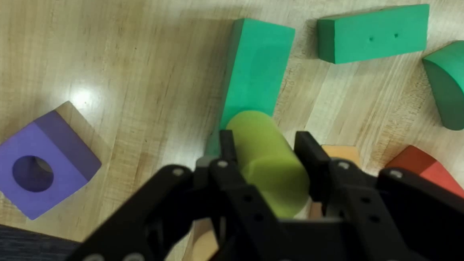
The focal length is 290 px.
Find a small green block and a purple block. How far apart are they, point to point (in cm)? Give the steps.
Small green block: at (383, 33), depth ~ 23.9 cm
Purple block: at (35, 188), depth ~ 28.3 cm
Difference across the image ~ 33.9 cm
Depth difference = 28.3 - 23.9 = 4.4 cm
Total distance = sqrt(difference across the image**2 + depth difference**2) = sqrt(33.9**2 + 4.4**2) = 34.2 cm
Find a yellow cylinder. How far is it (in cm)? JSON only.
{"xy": [271, 168], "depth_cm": 14.4}
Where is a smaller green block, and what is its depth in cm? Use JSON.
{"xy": [261, 39], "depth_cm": 20.2}
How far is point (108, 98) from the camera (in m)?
0.295
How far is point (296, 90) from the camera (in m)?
0.292
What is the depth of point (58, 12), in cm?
27.2
